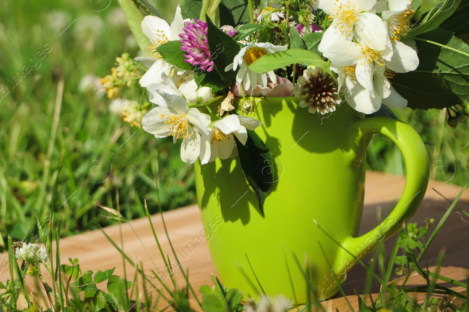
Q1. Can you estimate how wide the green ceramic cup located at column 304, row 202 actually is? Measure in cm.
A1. Approximately 12.5 centimetres

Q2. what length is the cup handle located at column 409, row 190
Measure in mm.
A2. Approximately 83 millimetres

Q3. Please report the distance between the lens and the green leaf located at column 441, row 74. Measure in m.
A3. Approximately 0.391 metres

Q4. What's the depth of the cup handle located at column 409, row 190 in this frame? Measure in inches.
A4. Approximately 15.1 inches

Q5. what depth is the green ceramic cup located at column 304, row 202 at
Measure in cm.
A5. Approximately 39.6 centimetres

